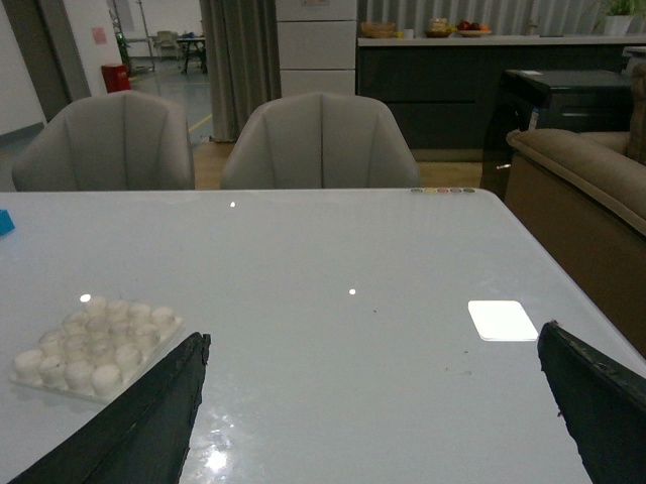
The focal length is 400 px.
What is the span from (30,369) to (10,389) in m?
0.03

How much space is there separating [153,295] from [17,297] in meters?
0.19

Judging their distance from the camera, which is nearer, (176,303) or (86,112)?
(176,303)

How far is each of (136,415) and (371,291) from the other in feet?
1.67

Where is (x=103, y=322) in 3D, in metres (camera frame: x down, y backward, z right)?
(0.088, -0.464, -0.256)

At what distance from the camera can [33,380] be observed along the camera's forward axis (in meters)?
0.42

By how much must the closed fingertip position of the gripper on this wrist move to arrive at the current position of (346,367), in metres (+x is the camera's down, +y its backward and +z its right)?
(0.111, -0.345, 0.018)

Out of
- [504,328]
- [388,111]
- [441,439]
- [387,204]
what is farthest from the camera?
[388,111]

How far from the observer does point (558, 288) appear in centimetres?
56.8

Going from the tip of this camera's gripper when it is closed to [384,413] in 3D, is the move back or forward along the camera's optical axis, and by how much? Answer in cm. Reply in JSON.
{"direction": "forward", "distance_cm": 29.2}

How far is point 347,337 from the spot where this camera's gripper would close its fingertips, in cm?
39.7

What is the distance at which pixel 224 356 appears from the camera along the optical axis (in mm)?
458

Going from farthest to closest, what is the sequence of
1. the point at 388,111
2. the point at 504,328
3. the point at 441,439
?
1. the point at 388,111
2. the point at 504,328
3. the point at 441,439

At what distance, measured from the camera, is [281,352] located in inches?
18.32

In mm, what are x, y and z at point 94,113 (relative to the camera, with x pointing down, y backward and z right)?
(-347, -1033, -594)

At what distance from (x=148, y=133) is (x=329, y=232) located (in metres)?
0.60

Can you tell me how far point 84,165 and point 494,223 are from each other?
3.326ft

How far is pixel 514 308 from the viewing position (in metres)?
0.53

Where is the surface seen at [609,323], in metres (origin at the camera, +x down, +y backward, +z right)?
(0.096, -0.502, 0.361)

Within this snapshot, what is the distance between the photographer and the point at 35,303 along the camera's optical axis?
1.807 ft

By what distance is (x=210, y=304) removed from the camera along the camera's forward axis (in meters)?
0.54

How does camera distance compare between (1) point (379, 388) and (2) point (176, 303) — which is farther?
(2) point (176, 303)

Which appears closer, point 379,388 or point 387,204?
point 379,388

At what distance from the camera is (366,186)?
3.302 ft

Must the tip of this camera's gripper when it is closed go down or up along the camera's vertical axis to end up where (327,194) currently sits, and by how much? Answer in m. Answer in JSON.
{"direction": "up", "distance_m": 0.137}

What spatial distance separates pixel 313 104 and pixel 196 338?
0.96m

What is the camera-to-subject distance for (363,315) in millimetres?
524
